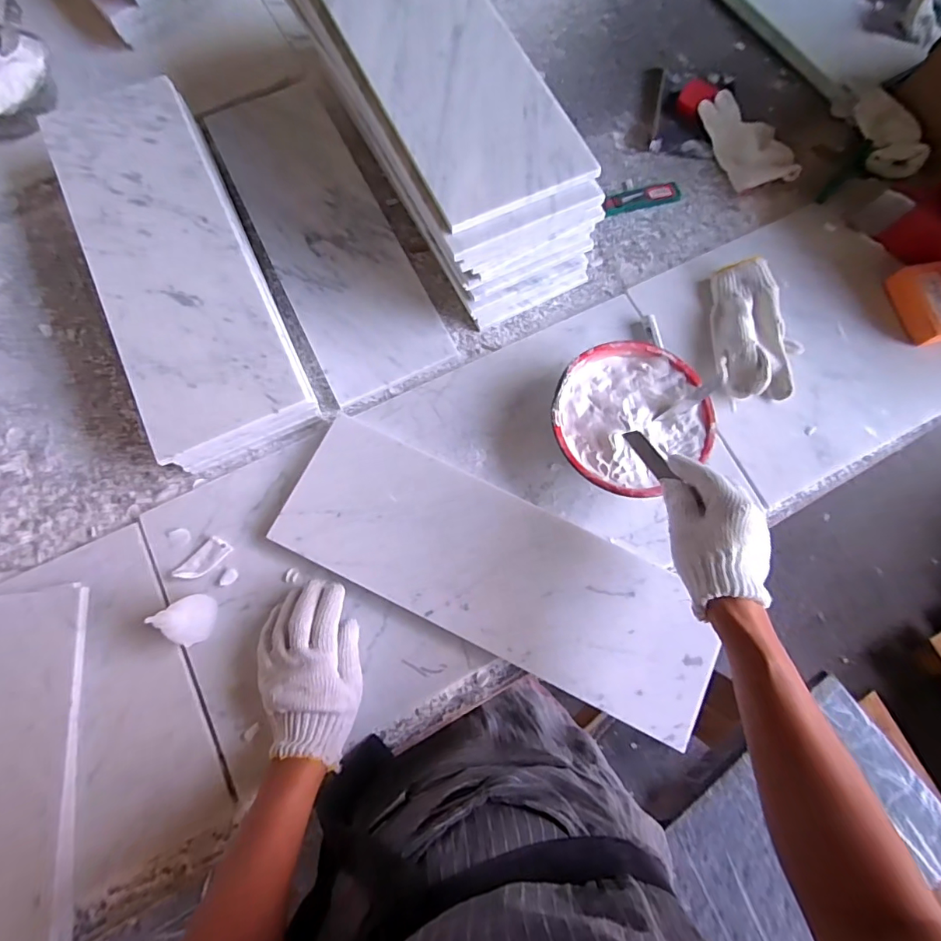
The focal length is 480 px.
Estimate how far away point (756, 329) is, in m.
0.545
